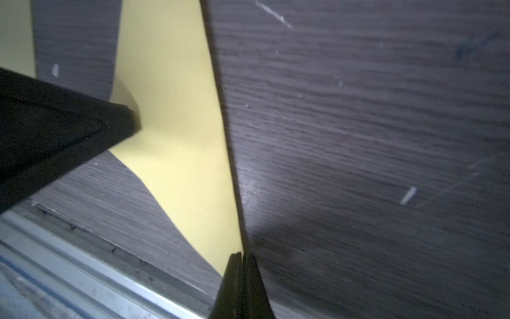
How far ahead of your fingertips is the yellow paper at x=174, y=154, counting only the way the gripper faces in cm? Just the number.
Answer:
3.4
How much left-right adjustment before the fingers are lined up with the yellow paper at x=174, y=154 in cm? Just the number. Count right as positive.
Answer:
-4.4
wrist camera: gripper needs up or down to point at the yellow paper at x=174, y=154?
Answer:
up
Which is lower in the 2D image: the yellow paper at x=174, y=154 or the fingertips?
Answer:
the fingertips
